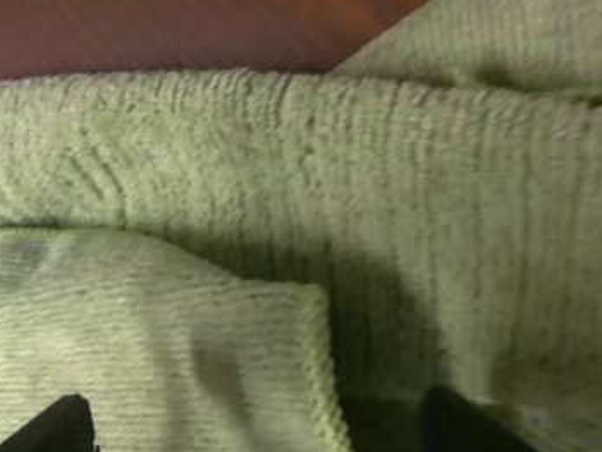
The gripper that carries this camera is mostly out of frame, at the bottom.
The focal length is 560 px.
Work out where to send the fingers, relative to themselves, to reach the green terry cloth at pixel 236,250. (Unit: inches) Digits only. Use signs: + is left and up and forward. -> [0.1, 0.5, 1.8]
